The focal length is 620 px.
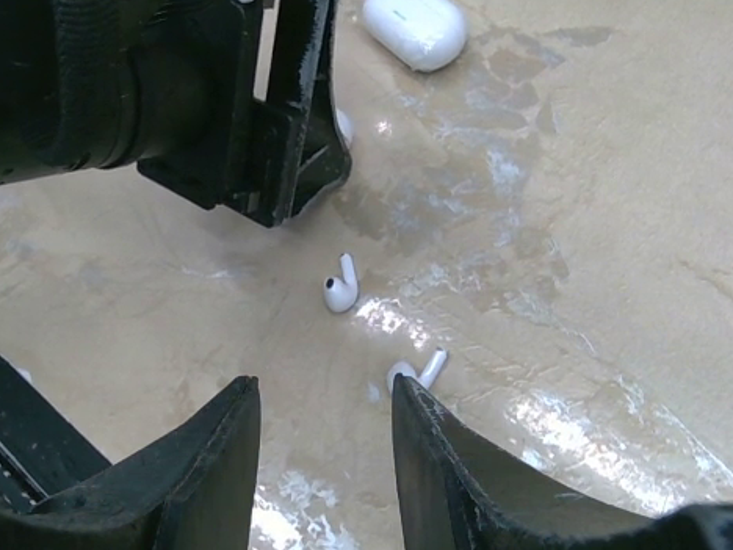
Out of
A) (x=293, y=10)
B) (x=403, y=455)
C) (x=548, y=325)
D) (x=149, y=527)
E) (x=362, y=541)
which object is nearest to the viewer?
(x=149, y=527)

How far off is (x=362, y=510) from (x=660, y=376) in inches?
5.57

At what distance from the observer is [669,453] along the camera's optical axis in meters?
0.256

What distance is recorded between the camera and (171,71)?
21.0cm

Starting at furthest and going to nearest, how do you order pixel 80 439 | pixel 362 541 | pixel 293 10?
1. pixel 80 439
2. pixel 362 541
3. pixel 293 10

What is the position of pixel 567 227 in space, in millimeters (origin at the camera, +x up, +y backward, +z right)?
(22, -303, 96)

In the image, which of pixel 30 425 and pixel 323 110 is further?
pixel 30 425

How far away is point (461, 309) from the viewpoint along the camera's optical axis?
11.74 inches

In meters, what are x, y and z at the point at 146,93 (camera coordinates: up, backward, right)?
(0.060, -0.203, -0.073)

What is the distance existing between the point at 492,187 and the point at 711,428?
147mm

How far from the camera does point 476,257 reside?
1.006ft

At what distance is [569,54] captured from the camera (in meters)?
0.340

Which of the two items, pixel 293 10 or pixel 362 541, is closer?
pixel 293 10

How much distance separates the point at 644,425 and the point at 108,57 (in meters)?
0.242

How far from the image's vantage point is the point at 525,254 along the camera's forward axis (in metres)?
0.302

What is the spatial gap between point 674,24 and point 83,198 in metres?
0.347

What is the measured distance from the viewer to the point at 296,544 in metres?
0.271

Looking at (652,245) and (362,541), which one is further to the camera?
(652,245)

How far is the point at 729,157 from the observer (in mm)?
300

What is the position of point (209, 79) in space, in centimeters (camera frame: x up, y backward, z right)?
(7.2, -22.7, -5.8)

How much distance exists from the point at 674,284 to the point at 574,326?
47mm

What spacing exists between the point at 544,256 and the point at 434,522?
0.758ft

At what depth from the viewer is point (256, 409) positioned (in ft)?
0.444
